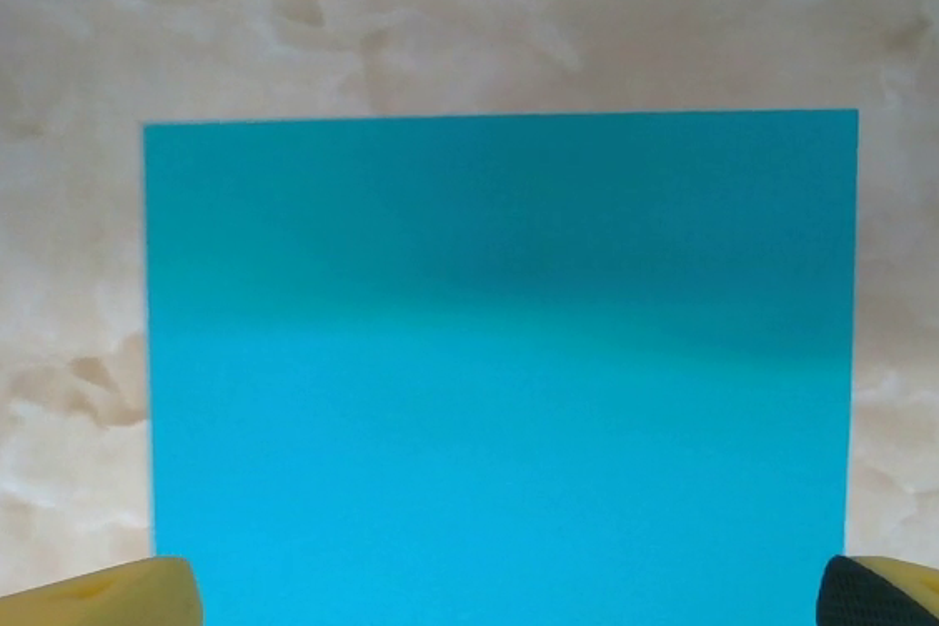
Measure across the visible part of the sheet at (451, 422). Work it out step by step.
Actual size ≈ 18.9 cm
Opposite edges: (152, 422), (849, 422)
Size in pixels = 849 − 152 = 697 px
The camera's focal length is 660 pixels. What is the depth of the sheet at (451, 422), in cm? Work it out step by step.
Depth = focal length × actual size / size in pixels = 660 × 18.9 / 697 = 17.9 cm
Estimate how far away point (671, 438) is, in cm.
17.1
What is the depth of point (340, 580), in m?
0.182
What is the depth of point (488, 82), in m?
0.171
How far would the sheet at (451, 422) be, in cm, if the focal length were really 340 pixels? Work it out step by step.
Depth = focal length × actual size / size in pixels = 340 × 18.9 / 697 = 9.2 cm
